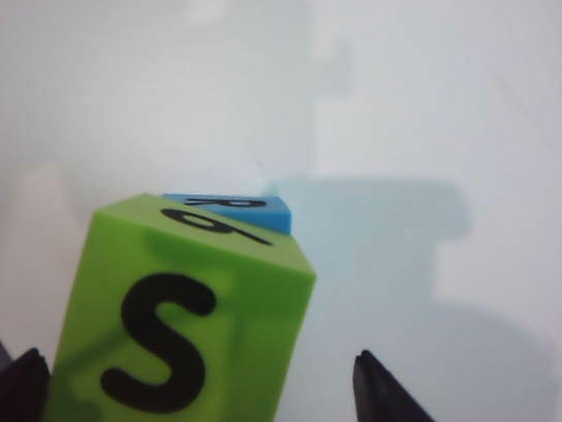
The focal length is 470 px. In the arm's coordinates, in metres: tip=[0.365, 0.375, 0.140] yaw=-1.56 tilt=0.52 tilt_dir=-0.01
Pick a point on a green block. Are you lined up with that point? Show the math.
Green block: at (188, 301)
Going straight down, the gripper lands at: (205, 352)
Offset right in the picture: about -0.004 m
Offset up in the picture: about 0.012 m
Picture right, in the arm's axes = (cos(yaw), sin(yaw)) = (cos(-1.56), sin(-1.56)) = (0.011, -1.000)
Picture up, in the arm's axes = (-sin(yaw), cos(yaw)) = (1.000, 0.011)
Move = offset right * picture right + offset up * picture up = -0.004 * (0.011, -1.000) + 0.012 * (1.000, 0.011) = (0.012, 0.004) m
New position = tip + move = (0.365, 0.375) + (0.012, 0.004) = (0.377, 0.379) m
Length of the move = sqrt(0.012^2 + 0.004^2) = 0.013 m
Lined up (within 0.02 m)? 0.013 < 0.02, so yes
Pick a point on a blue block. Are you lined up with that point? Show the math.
Blue block: at (268, 212)
Going straight down, the gripper lands at: (205, 352)
Offset right in the picture: about 0.016 m
Offset up in the picture: about 0.027 m
Picture right, in the arm's axes = (cos(yaw), sin(yaw)) = (cos(-1.56), sin(-1.56)) = (0.011, -1.000)
Picture up, in the arm's axes = (-sin(yaw), cos(yaw)) = (1.000, 0.011)
Move = offset right * picture right + offset up * picture up = 0.016 * (0.011, -1.000) + 0.027 * (1.000, 0.011) = (0.027, -0.016) m
New position = tip + move = (0.365, 0.375) + (0.027, -0.016) = (0.392, 0.359) m
Length of the move = sqrt(0.027^2 + (-0.016)^2) = 0.031 m
Lined up (within 0.02 m)? 0.031 >= 0.02, so no
